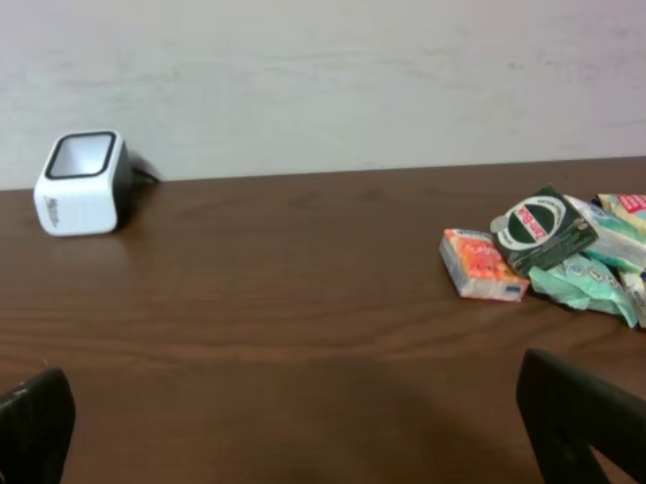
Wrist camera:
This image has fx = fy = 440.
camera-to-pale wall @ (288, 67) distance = 52.5 cm.
